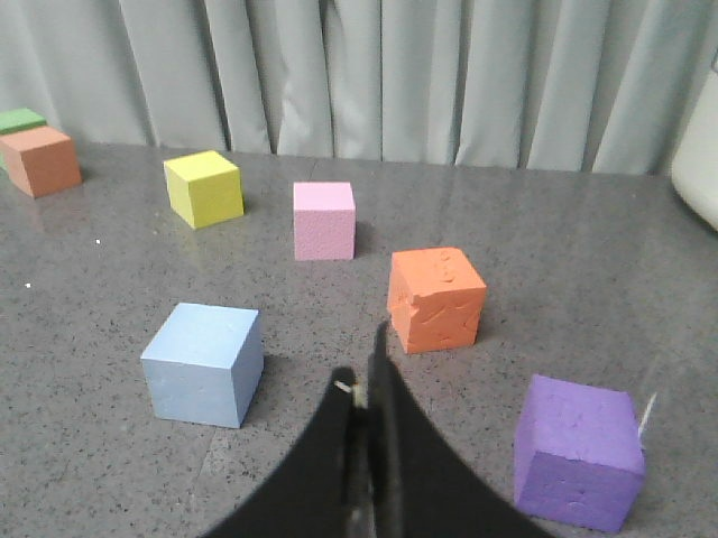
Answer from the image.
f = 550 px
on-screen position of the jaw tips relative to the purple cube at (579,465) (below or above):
Above
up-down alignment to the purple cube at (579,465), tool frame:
Down 142 mm
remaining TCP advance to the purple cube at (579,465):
146 mm
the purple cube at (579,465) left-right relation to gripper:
Right
